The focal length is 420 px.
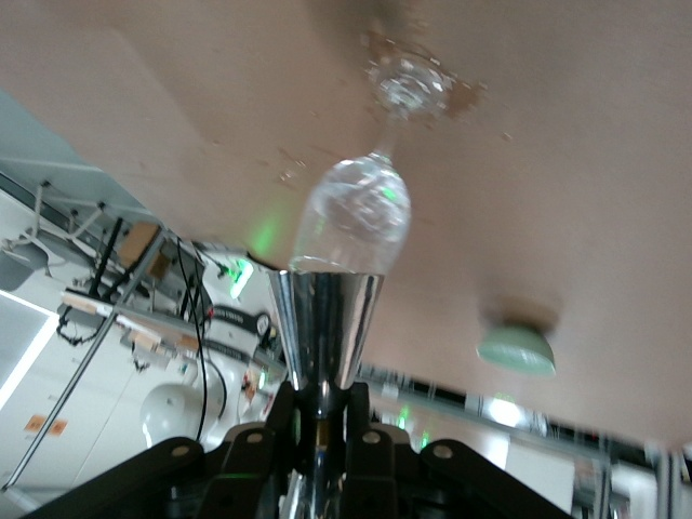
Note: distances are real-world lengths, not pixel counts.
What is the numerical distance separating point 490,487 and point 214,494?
6.2cm

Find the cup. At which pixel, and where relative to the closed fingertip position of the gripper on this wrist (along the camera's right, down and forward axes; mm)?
(321, 324), offset (2, -43, -32)

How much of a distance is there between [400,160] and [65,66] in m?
0.43

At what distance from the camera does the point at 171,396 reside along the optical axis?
770 mm

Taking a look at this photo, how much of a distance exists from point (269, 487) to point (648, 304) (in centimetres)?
59.7

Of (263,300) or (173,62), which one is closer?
(173,62)

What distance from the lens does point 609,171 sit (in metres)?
0.37

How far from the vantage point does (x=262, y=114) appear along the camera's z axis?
0.47 m

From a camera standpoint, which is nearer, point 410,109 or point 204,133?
point 410,109

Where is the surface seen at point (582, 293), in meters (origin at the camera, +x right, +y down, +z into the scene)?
(0.319, 0.040, 0.571)

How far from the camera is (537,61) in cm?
30.5

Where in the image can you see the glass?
[355,212]

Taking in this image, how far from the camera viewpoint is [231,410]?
32.42 inches

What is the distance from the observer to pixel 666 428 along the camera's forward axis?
3.215ft

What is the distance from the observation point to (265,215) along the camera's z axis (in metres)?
0.70

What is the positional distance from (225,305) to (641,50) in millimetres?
803

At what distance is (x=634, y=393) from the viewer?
843 millimetres

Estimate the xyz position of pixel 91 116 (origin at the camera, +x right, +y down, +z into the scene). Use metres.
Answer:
(-0.377, -0.216, 0.606)

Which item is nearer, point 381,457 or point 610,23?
point 381,457
